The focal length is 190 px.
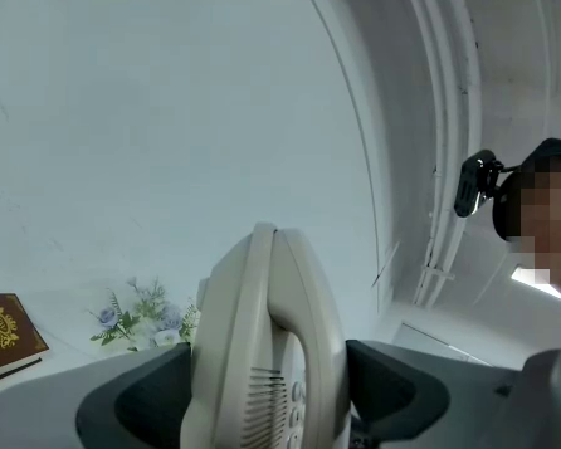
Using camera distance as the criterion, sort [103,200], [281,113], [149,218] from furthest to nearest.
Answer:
[281,113] > [149,218] > [103,200]

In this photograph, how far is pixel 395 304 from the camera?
2357 millimetres

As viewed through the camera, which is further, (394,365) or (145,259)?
(145,259)

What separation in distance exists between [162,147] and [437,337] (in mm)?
3172

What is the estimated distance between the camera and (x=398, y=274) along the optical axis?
224.2 cm

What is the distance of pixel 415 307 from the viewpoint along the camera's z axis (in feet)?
7.292

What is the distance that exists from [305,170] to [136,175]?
54.0cm

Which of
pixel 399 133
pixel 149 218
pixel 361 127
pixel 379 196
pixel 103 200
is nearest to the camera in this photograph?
pixel 103 200

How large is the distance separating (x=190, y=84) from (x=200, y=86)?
2.6 cm

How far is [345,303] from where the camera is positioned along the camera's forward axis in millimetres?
1214

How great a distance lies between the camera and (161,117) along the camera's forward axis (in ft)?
1.191

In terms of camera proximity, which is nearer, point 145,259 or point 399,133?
point 145,259

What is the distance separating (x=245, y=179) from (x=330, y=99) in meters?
0.542

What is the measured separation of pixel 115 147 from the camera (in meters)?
0.310

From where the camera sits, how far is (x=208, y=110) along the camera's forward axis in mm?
432

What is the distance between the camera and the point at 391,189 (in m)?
1.429

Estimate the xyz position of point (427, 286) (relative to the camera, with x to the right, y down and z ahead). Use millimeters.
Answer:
(1814, 707, 1949)

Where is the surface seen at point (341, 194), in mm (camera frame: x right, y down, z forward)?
(293, -148, 901)

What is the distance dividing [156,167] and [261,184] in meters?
0.297

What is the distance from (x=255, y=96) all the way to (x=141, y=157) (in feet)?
1.189

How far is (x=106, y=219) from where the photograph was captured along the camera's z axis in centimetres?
31.8

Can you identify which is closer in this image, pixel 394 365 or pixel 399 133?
pixel 394 365

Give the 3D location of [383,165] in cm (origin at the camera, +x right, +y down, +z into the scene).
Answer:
(70.0, -41.5, 121.8)
